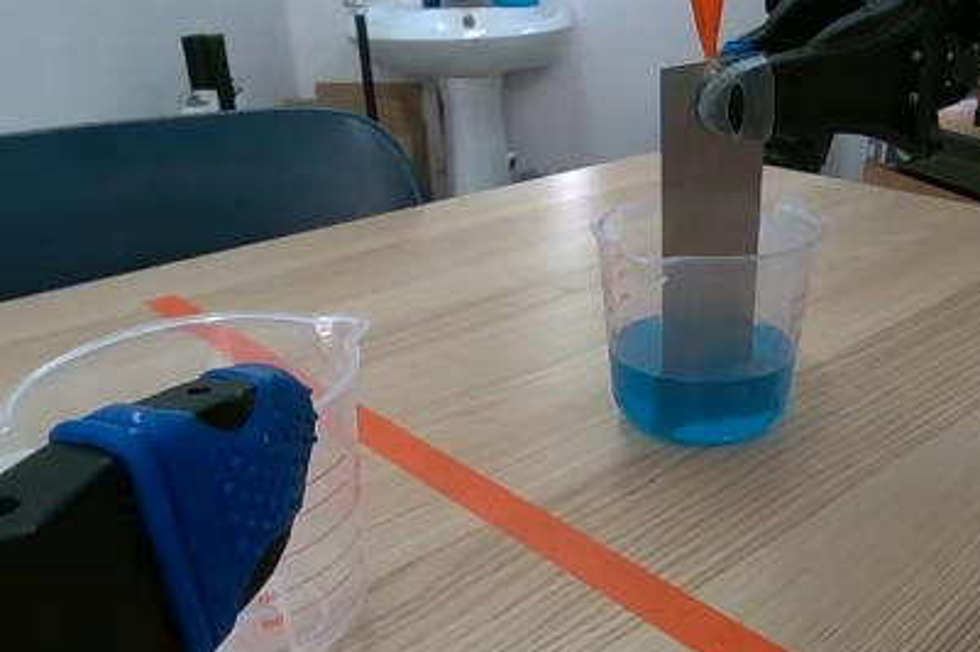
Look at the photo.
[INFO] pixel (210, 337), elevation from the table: 8.1 centimetres
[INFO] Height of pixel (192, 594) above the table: 13.6 centimetres
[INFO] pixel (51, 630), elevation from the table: 14.5 centimetres
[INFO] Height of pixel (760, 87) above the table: 14.1 centimetres
